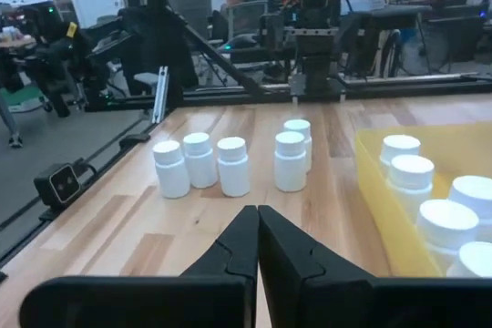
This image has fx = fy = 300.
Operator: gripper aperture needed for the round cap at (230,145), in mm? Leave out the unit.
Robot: 32
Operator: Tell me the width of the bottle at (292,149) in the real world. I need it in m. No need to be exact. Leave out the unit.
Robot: 0.04
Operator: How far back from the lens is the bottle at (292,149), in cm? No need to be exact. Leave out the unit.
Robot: 36
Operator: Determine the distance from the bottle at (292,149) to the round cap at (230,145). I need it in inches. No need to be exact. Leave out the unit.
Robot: 3
